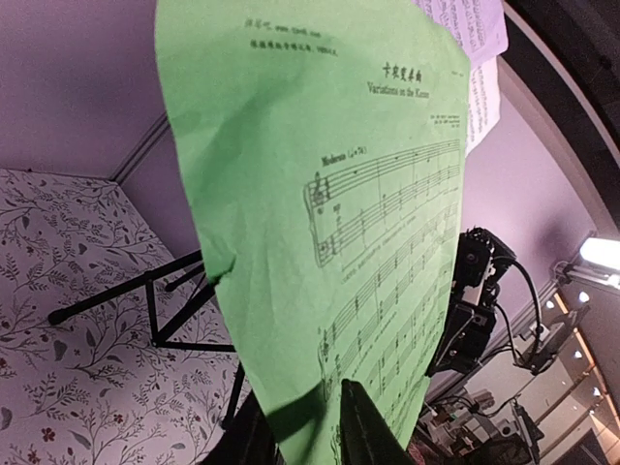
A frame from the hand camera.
real distance the surface at x=221, y=413 to the surface at x=73, y=425 - 0.271 m
closer to camera (the surface at x=73, y=425 vs the surface at x=71, y=88) - The surface at x=73, y=425
measured distance the surface at x=576, y=357 to the surface at x=477, y=265 - 4.694 m
less depth (the surface at x=221, y=413 vs the surface at x=576, y=357) - The surface at x=221, y=413
lens-to-surface at x=146, y=228 distance - 0.754 m
depth reading for the surface at x=477, y=265 - 0.273 m
